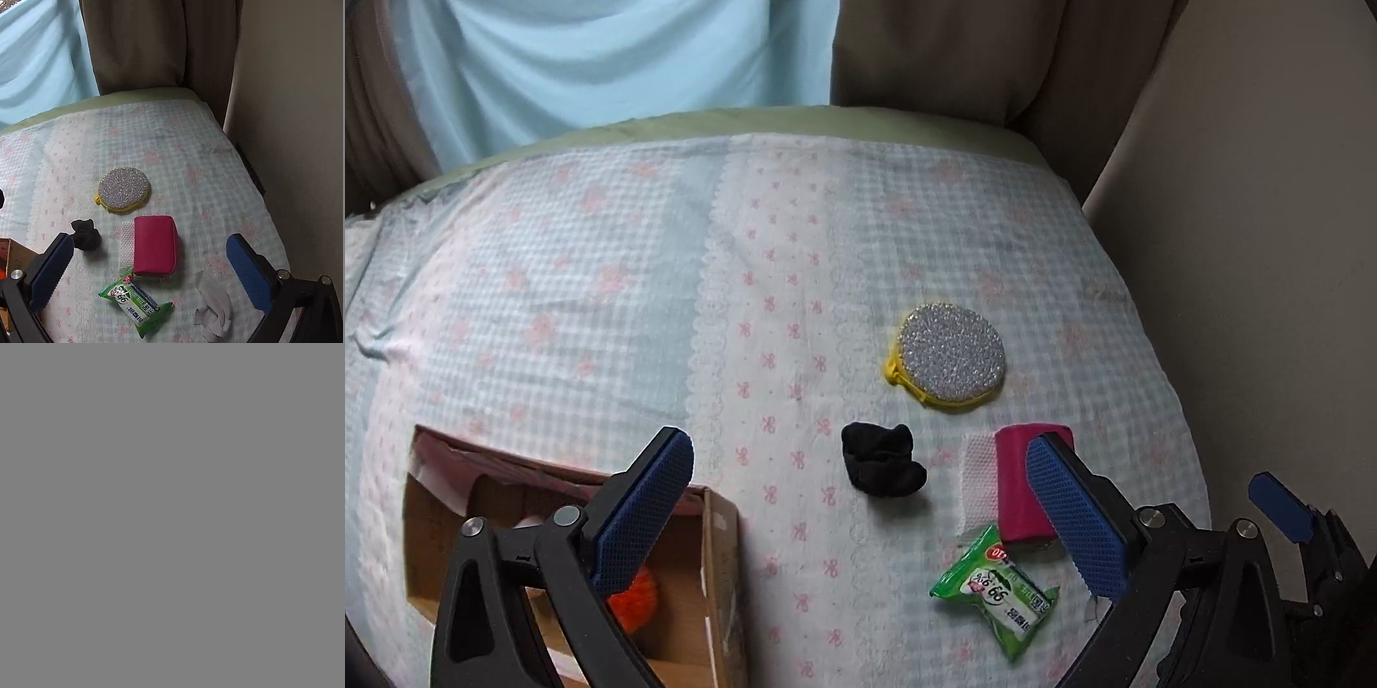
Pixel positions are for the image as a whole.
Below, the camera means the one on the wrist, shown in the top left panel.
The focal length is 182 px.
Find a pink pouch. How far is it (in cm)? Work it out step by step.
Location: (156, 245)
Edge pixels: (133, 247), (178, 248)
Apparent size = sqrt((178 - 133)^2 + (248 - 247)^2) = 45 px
Physical size ≈ 7.1 cm
Depth = focal length * physical size / apparent size = 182 * 7.1 / 45 = 28.7 cm
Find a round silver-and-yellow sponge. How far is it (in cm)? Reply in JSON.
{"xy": [123, 192], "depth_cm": 36.5}
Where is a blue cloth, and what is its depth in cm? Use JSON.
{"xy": [16, 71], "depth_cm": 61.9}
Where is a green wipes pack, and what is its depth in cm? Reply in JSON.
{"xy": [136, 304], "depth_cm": 22.0}
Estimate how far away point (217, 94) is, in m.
0.66
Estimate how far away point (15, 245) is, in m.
0.24
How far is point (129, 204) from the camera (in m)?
0.35
